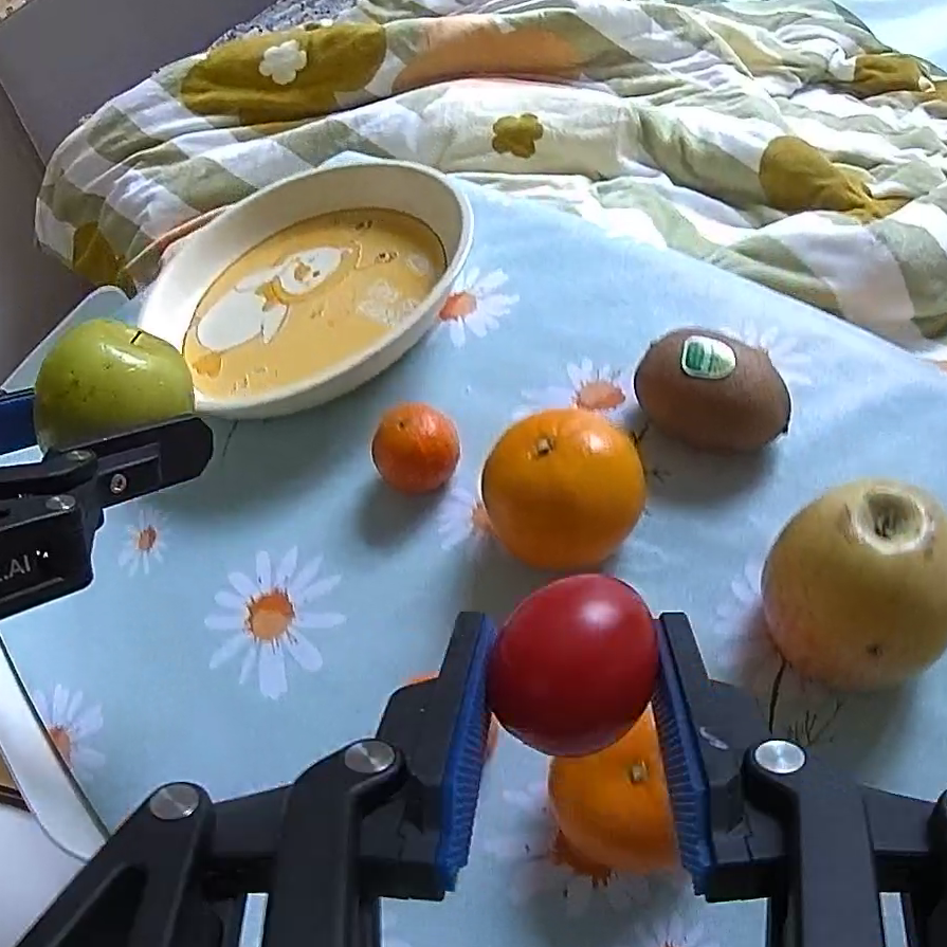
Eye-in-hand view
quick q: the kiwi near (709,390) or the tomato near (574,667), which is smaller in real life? tomato
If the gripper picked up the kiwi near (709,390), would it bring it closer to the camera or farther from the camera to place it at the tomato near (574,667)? closer
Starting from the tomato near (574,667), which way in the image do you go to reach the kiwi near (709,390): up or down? up
